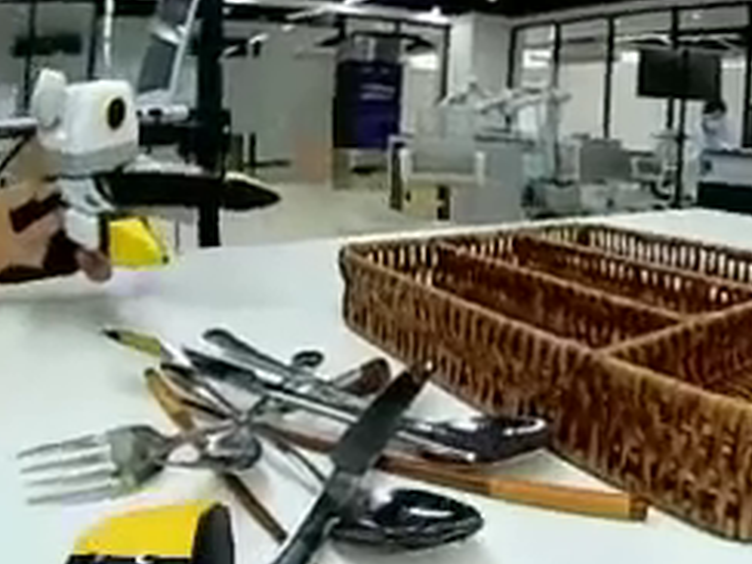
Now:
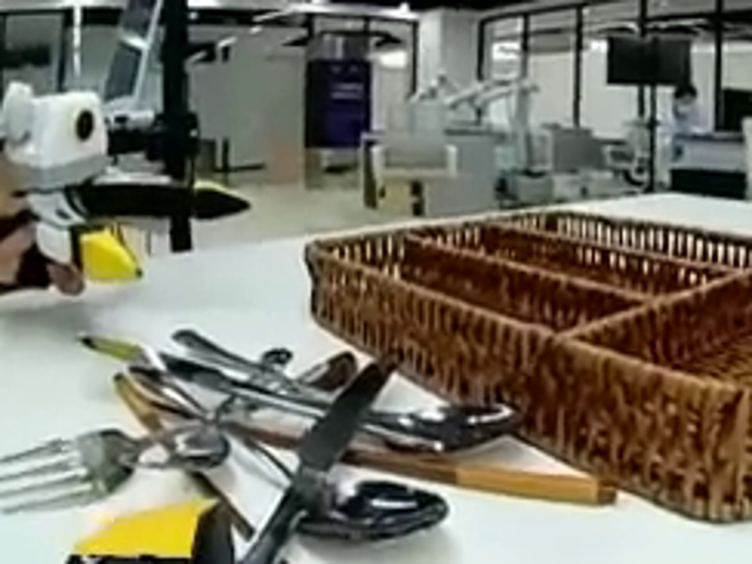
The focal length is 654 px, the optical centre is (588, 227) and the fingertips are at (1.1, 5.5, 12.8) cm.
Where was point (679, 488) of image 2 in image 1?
[711, 507]
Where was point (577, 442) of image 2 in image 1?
[610, 457]
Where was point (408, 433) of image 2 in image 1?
[442, 442]
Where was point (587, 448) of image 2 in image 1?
[619, 464]
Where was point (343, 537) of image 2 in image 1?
[377, 545]
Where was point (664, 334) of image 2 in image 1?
[697, 353]
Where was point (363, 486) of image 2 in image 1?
[399, 494]
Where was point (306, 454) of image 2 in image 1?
[340, 459]
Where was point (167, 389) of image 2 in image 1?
[199, 388]
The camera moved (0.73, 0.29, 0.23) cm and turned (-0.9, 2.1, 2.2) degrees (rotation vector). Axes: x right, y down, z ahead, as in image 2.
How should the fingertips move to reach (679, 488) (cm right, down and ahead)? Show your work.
In image 1: (711, 507)
Lens distortion: too large to triangulate
Estimated depth ~ 21.5 cm
Right of the camera ~ 3.2 cm
Down from the camera ~ 9.2 cm
Offset = (right, down, depth) - fingertips = (3.2, 9.2, 21.5) - (1.1, 5.5, 12.8) = (2.1, 3.7, 8.7) cm
Between the fingers? no
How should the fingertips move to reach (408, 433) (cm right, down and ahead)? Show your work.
In image 1: (442, 442)
Lens distortion: too large to triangulate
Estimated depth ~ 24.9 cm
Right of the camera ~ -7.3 cm
Down from the camera ~ 8.4 cm
Offset = (right, down, depth) - fingertips = (-7.3, 8.4, 24.9) - (1.1, 5.5, 12.8) = (-8.4, 2.9, 12.1) cm
Between the fingers? no
